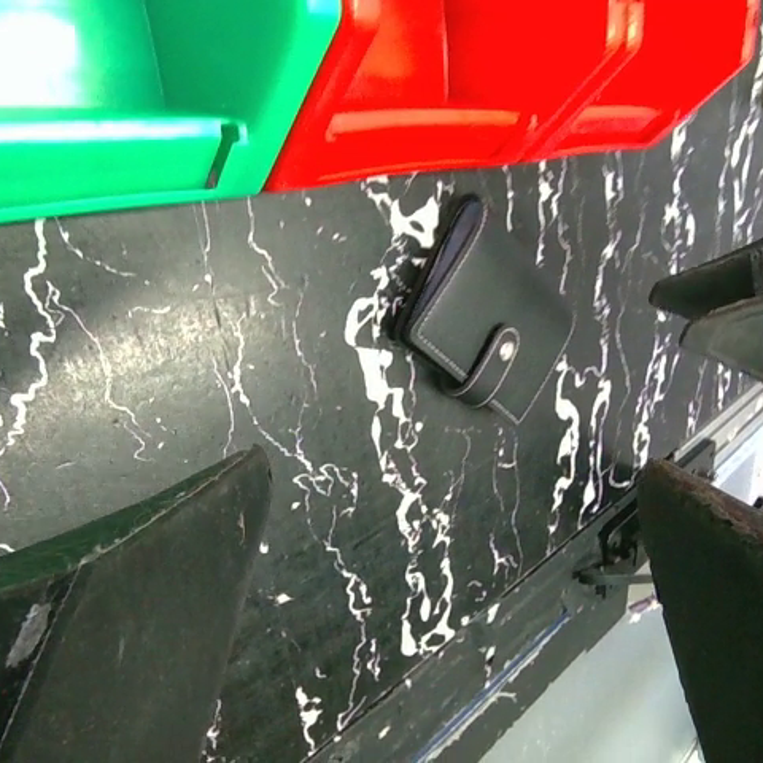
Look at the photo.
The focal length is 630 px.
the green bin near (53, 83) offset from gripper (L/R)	0.108 metres left
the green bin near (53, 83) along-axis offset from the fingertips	0.086 metres
